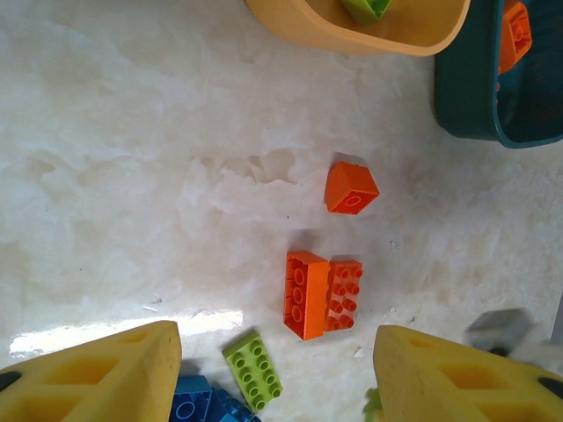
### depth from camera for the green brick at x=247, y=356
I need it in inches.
It's roughly 10.7 inches from the lens.

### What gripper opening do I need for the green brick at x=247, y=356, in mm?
30 millimeters wide.

